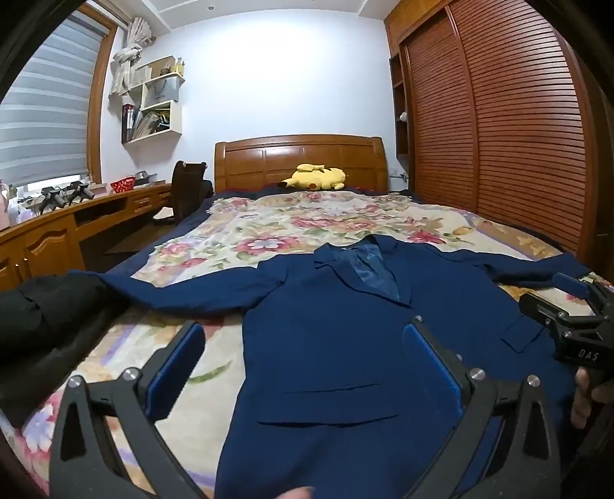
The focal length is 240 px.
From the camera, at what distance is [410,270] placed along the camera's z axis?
0.480m

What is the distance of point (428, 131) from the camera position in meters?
1.330

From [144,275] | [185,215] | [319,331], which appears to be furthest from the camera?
[185,215]

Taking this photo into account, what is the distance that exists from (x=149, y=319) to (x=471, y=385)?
17.78 inches

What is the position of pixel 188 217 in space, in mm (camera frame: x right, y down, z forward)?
(-680, -218, 1245)

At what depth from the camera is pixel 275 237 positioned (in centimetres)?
80.8

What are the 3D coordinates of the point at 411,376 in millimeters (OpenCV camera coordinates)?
(113, 129, 209)

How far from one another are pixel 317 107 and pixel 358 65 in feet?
2.120

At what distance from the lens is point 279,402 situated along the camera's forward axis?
0.193 metres

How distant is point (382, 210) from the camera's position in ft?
3.950

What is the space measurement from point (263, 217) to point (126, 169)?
5.305 feet

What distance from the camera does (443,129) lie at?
45.85 inches

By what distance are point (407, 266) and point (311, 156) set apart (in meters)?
1.602

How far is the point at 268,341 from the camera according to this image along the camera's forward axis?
11.74 inches

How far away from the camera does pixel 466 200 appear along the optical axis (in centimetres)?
107.5

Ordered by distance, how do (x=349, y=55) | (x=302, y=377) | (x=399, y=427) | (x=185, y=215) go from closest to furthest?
(x=399, y=427) < (x=302, y=377) < (x=185, y=215) < (x=349, y=55)

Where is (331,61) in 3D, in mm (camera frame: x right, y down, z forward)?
(245, -1808, 1646)

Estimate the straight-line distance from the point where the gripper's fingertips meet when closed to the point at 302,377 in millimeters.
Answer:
140

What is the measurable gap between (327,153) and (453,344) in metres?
1.878

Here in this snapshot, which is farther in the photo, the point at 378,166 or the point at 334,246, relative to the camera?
the point at 378,166

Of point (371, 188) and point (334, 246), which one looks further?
point (371, 188)

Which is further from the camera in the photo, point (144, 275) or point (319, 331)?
point (144, 275)

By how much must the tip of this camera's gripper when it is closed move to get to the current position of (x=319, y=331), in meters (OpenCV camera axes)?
(0.020, 0.070, 0.178)

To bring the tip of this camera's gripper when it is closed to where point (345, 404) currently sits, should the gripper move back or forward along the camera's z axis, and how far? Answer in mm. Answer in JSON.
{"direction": "forward", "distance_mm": 56}

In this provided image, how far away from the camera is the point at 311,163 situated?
72.93 inches

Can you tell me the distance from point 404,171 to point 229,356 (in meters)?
2.254

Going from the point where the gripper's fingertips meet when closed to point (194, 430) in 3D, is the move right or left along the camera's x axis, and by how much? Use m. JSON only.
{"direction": "left", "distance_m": 0.109}
